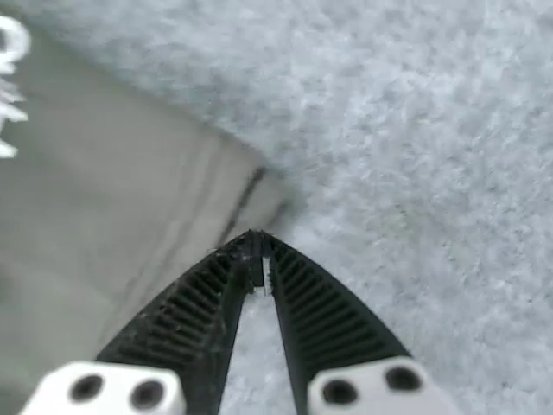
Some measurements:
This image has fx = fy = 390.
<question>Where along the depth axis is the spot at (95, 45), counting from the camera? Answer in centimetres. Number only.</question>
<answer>12.4</answer>
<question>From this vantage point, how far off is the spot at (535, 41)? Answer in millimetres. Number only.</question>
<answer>120</answer>
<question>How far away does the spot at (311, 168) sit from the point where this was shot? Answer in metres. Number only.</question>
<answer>0.138</answer>
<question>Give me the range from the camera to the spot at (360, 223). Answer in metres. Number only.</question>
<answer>0.146</answer>
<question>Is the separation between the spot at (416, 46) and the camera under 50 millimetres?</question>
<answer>No</answer>
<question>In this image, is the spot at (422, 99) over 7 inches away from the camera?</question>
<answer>No</answer>
